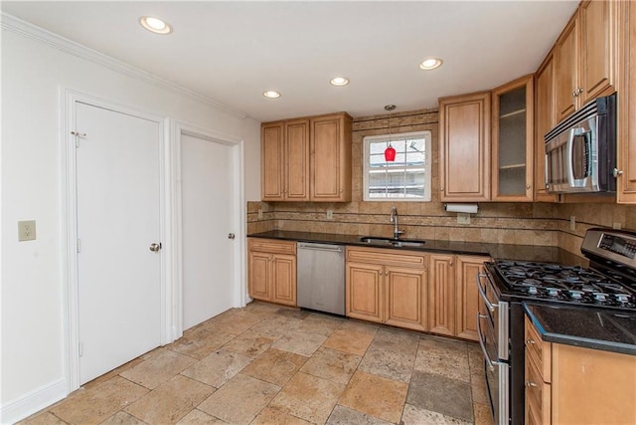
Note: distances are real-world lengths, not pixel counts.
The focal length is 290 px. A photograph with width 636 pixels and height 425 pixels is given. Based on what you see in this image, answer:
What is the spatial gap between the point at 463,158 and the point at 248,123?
2.55m

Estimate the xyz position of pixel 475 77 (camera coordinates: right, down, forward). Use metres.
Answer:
(1.34, -1.15, 2.45)

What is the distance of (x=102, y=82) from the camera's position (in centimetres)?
218

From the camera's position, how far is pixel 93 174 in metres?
2.16

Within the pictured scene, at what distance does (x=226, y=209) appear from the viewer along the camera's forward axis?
350cm

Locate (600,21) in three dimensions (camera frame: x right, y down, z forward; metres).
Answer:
(1.34, -0.91, 1.37)

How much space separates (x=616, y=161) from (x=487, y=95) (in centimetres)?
171

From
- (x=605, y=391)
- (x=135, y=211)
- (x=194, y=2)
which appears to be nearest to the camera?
(x=605, y=391)

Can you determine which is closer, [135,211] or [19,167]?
[19,167]

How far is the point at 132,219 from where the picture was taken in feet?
7.96

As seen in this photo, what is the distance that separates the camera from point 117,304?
234 cm

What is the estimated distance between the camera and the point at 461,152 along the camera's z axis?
112 inches

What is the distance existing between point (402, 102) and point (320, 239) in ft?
5.76

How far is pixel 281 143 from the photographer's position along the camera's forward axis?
12.5ft

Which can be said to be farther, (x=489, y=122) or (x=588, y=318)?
(x=489, y=122)

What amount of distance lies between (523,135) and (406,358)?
2173 mm

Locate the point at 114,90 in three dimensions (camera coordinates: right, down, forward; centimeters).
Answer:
(-159, -96, 226)

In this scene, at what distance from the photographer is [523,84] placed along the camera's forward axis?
242 centimetres

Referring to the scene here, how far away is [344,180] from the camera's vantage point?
348 cm

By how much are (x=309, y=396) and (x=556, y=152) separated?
224cm

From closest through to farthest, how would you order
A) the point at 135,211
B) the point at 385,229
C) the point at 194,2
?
the point at 194,2 < the point at 135,211 < the point at 385,229

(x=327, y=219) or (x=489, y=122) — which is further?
(x=327, y=219)

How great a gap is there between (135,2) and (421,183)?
2.98 meters
